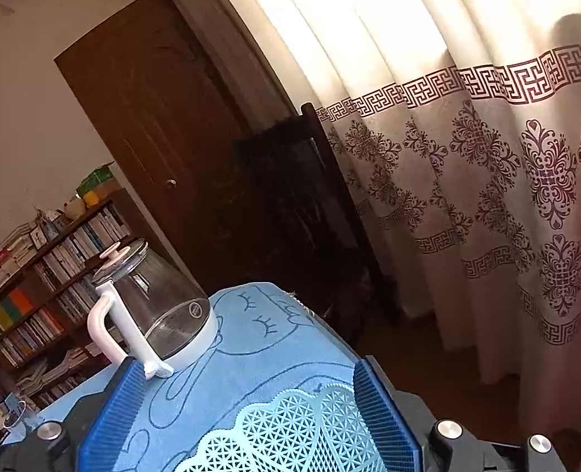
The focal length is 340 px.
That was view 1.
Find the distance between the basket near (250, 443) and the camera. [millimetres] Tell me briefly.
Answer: Close to 252 millimeters.
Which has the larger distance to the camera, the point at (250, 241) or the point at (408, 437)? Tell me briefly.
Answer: It's the point at (250, 241).
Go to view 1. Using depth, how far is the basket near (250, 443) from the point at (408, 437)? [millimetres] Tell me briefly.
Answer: It comes to 229 millimeters.
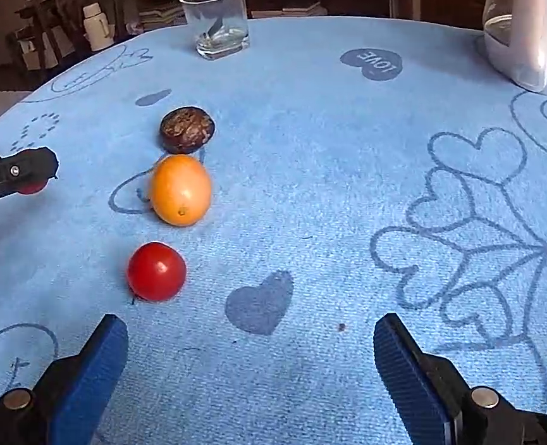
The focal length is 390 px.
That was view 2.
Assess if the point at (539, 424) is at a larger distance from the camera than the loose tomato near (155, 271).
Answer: No
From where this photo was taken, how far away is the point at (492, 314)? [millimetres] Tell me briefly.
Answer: That's 155 millimeters.
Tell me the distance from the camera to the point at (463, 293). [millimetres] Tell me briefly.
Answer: It's roughly 166 millimeters from the lens.
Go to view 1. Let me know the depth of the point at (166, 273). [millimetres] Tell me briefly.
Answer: Roughly 474 millimeters from the viewpoint.
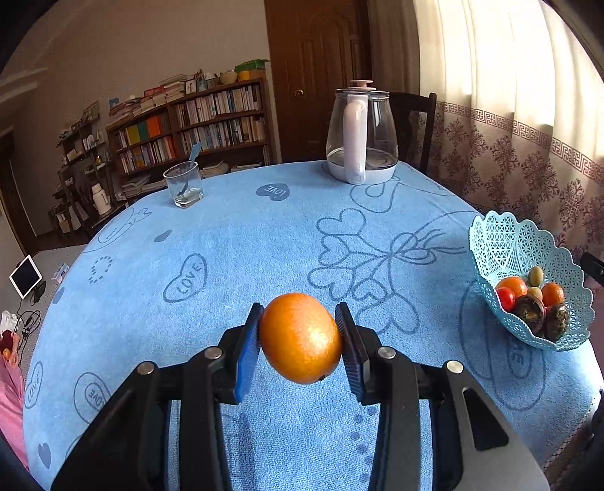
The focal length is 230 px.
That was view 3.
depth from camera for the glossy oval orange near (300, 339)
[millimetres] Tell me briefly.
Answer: About 87 millimeters.
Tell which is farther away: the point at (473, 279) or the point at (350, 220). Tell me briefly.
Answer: The point at (350, 220) is further away.
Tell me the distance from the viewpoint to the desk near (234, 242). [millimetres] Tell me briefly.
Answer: 304 millimeters.
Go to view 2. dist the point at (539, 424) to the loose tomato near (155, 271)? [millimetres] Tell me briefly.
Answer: Close to 162 millimeters.
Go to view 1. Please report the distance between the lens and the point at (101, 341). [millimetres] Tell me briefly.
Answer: Close to 372 millimeters.
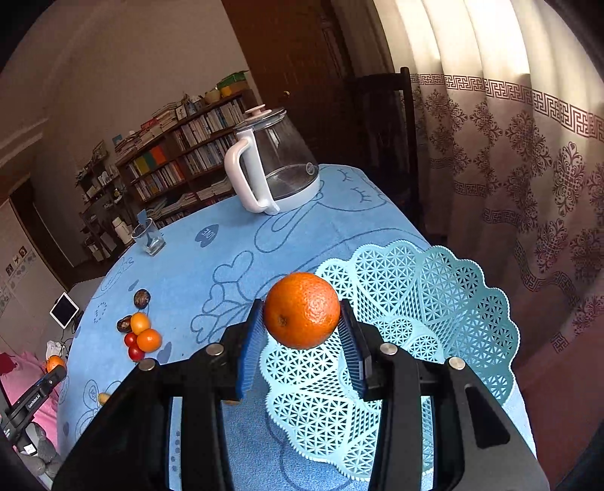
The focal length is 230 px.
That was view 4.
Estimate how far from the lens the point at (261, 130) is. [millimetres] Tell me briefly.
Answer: The depth is 367 millimeters.
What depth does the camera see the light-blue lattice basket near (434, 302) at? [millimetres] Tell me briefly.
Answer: It's about 200 millimeters away.
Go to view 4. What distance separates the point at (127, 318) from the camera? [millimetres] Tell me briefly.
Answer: 319 millimeters from the camera.
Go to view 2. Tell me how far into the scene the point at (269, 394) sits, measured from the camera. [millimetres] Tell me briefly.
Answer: Maybe 147 millimeters.
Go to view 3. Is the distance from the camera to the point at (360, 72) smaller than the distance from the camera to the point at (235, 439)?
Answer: No
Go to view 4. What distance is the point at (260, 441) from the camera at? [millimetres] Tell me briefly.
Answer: Looks like 158 millimeters.
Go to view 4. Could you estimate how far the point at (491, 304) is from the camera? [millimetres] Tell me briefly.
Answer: Around 145 millimeters.
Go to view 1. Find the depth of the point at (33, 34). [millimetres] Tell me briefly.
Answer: It's roughly 1479 millimeters from the lens.
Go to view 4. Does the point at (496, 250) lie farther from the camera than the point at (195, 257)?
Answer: Yes
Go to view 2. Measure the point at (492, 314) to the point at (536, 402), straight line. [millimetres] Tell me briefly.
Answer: Just about 47 millimeters.
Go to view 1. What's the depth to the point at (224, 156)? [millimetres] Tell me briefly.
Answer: Close to 1962 millimeters.
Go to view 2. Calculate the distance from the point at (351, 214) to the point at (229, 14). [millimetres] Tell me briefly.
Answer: 289 millimeters or so.
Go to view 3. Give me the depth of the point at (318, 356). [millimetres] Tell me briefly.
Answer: I'd say 86 millimeters.
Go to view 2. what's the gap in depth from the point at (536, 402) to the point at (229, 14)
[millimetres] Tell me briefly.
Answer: 254 millimeters more distance.
